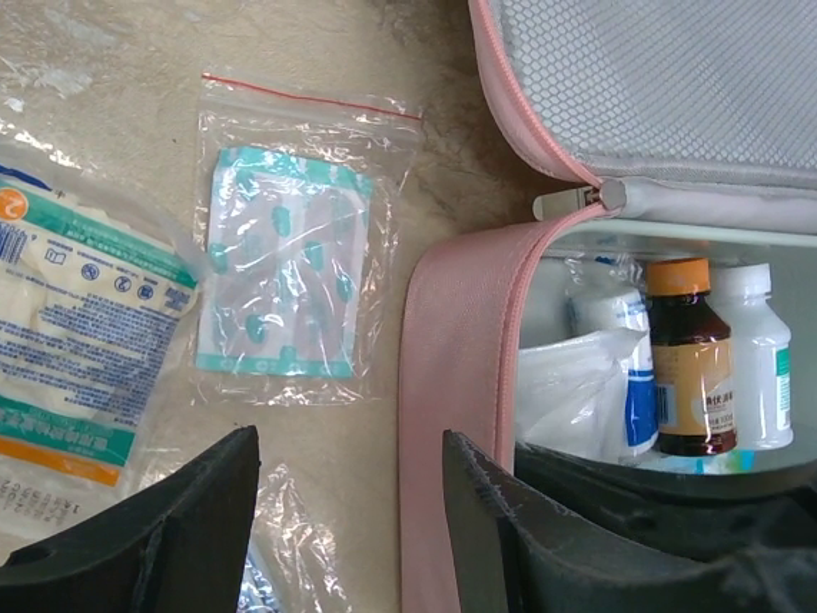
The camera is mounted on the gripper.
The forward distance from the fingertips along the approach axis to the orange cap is 12.9 cm.
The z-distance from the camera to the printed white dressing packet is 18.9 cm.
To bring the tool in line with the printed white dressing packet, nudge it left.
